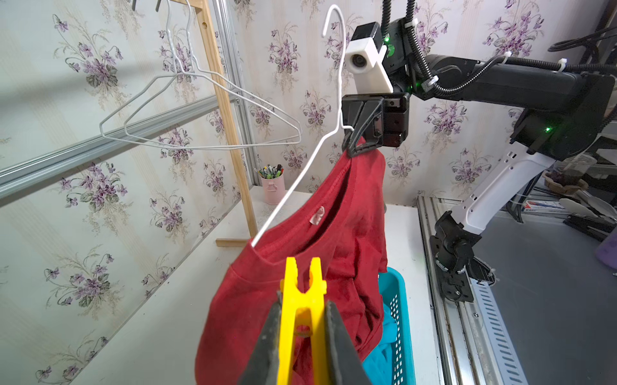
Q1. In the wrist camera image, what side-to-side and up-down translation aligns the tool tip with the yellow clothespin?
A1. 0.0 inches to the left, then 0.4 inches up

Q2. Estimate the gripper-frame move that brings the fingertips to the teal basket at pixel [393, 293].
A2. 7.5 inches to the right, then 12.1 inches down, then 10.1 inches forward

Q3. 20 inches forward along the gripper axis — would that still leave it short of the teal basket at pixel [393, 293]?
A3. no

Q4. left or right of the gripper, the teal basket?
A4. right

